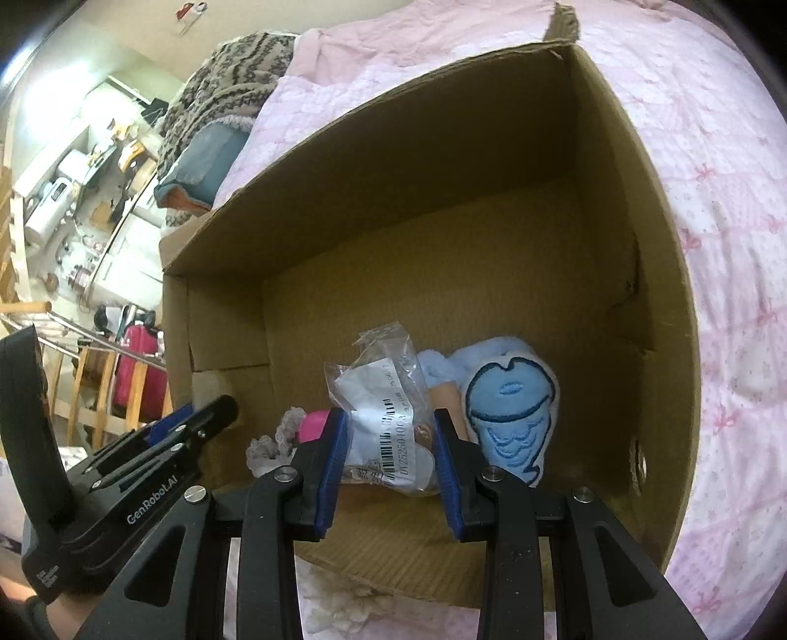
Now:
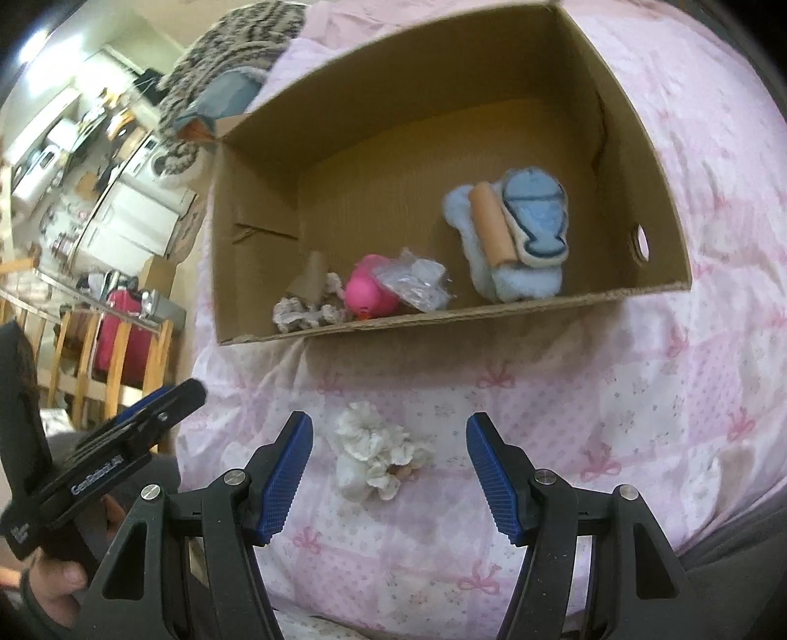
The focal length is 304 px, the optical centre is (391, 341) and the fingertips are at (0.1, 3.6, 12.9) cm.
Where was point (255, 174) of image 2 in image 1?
[211, 299]
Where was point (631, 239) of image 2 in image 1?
[634, 448]
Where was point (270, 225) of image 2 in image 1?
[231, 361]
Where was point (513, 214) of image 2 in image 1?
[476, 434]
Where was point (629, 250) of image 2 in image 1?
[629, 459]
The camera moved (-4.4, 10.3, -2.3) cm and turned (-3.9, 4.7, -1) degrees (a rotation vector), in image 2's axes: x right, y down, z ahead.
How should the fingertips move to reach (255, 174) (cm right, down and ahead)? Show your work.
In image 1: (211, 299)
Lens distortion: too large to triangulate
Depth by eye ≈ 22.7 cm
Right of the camera ≈ -12.5 cm
Down from the camera ≈ -15.4 cm
Offset = (right, down, depth) − fingertips = (-12.5, -15.4, 22.7) − (0.1, 3.6, 12.9) = (-12.6, -19.0, 9.8) cm
Would closing now pinch that exact spot? no
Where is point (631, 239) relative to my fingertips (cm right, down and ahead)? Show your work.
In image 1: (634, 448)
Lens distortion: too large to triangulate
Depth by eye ≈ 13.1 cm
Right of the camera ≈ 14.4 cm
Down from the camera ≈ -6.1 cm
Offset = (right, down, depth) − fingertips = (14.4, -6.1, 13.1) − (0.1, 3.6, 12.9) = (14.3, -9.7, 0.2) cm
Would closing now pinch that exact spot? no
